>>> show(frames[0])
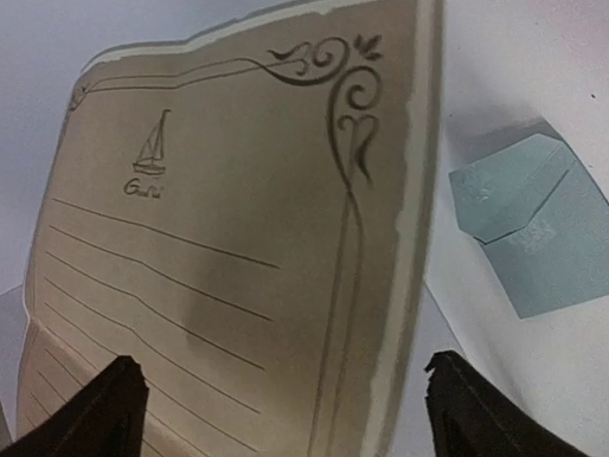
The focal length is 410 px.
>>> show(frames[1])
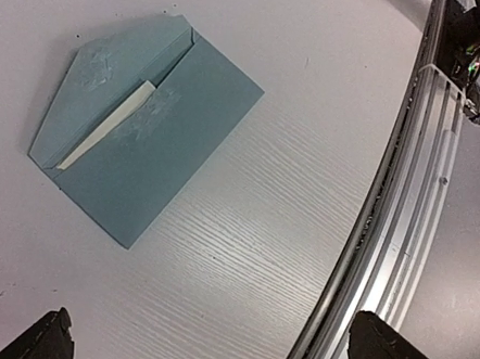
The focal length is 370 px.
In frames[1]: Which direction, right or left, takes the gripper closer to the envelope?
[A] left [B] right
A
